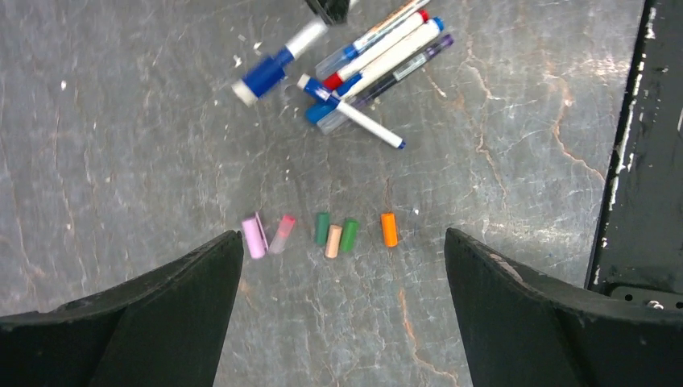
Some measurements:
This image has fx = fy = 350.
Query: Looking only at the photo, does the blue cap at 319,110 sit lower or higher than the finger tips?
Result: Higher.
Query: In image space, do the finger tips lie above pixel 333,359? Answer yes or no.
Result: Yes.
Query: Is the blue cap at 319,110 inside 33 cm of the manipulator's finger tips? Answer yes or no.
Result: Yes.
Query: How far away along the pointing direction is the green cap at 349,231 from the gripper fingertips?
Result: 10.5 cm.
